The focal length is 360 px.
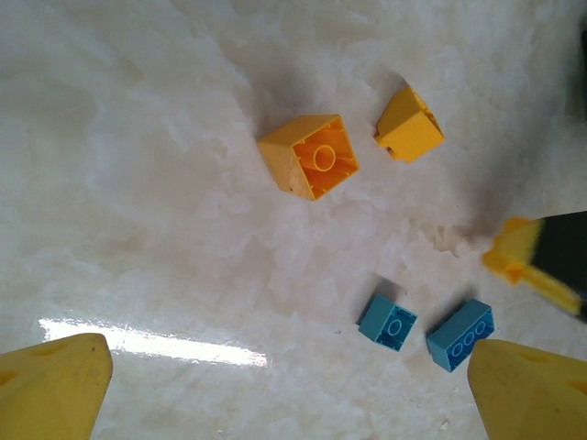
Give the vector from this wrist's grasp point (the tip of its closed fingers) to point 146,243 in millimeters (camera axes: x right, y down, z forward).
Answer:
(-74, -24, 93)

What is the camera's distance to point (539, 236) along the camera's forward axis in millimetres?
248

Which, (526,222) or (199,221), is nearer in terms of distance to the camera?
(199,221)

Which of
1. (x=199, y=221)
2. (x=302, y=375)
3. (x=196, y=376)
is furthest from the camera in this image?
(x=302, y=375)

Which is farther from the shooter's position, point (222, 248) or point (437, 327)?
point (437, 327)

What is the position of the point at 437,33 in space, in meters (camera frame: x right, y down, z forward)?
(0.105, -0.132, 0.248)

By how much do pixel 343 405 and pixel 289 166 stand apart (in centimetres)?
21.5

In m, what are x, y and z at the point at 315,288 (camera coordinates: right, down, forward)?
(0.020, 0.045, 0.249)

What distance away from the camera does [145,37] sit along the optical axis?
6.49 inches

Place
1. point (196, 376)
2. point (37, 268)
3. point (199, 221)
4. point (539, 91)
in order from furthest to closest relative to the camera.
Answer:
point (539, 91)
point (196, 376)
point (199, 221)
point (37, 268)

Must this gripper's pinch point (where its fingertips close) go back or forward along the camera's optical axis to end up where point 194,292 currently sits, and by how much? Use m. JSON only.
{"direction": "forward", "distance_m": 0.113}

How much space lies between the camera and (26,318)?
6.62 inches

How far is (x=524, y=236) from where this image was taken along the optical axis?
0.256 meters

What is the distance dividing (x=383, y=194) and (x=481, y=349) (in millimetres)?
179

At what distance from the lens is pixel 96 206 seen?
6.76 inches

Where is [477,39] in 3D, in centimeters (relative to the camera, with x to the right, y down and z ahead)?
(14.3, -13.8, 26.8)

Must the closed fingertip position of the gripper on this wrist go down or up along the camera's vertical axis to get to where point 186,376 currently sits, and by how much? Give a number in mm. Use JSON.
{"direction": "down", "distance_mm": 58}

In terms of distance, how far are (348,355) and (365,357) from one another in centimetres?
2.0

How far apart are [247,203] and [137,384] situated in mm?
120

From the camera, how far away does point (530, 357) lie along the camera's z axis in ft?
0.259

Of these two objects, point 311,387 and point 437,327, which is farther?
point 437,327

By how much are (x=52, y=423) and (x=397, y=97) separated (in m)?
0.239

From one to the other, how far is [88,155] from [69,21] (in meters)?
0.056

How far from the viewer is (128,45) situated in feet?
0.532

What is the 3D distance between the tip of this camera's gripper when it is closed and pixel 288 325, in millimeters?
156

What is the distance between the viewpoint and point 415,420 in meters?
0.351

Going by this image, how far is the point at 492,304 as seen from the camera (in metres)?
0.369
